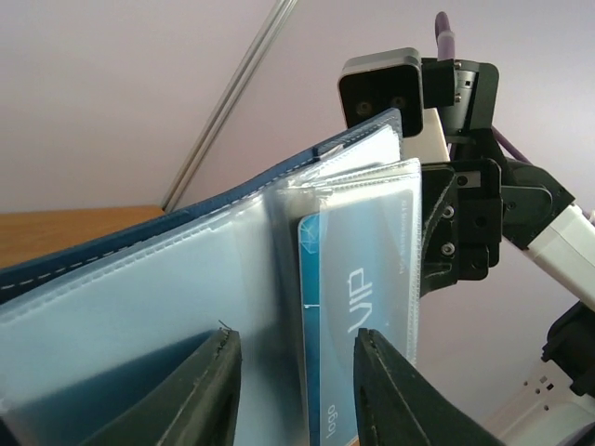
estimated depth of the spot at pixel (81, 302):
2.9 inches
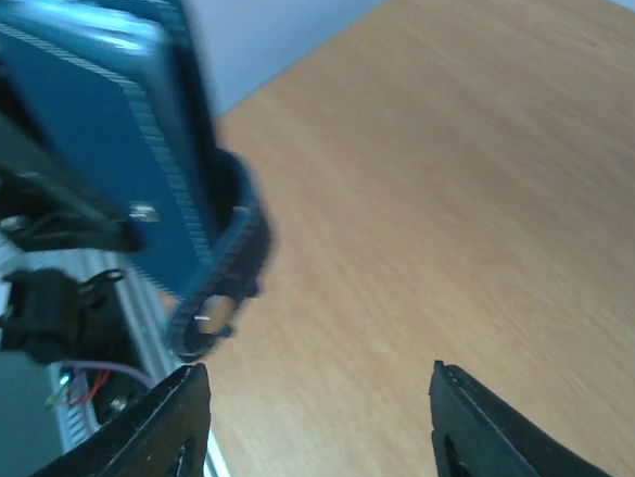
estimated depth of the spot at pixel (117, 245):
6.0 inches
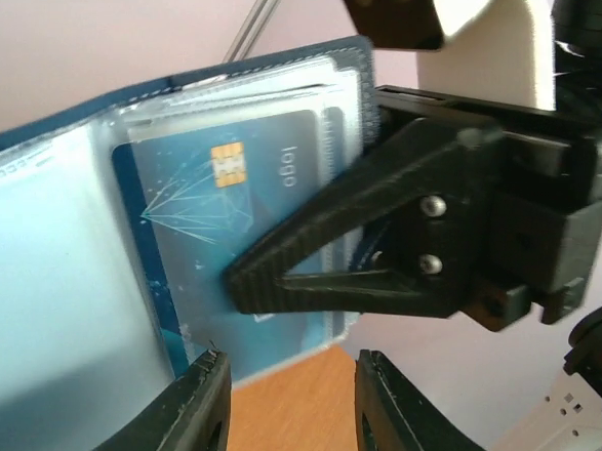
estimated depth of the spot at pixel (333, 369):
28.6 inches
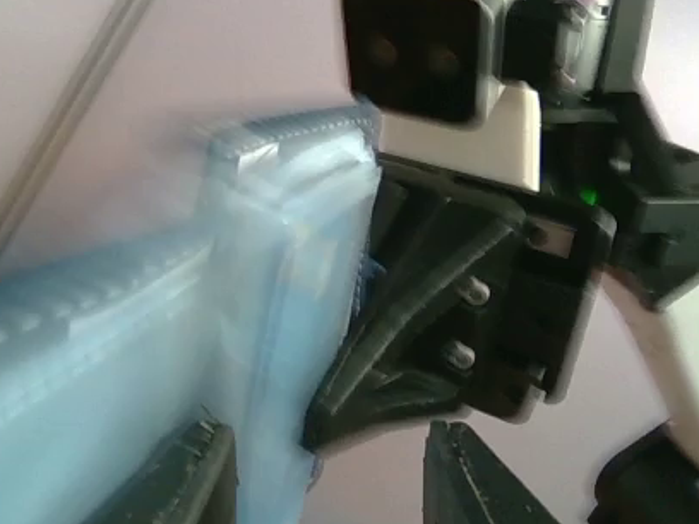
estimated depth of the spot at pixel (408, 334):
6.4 inches
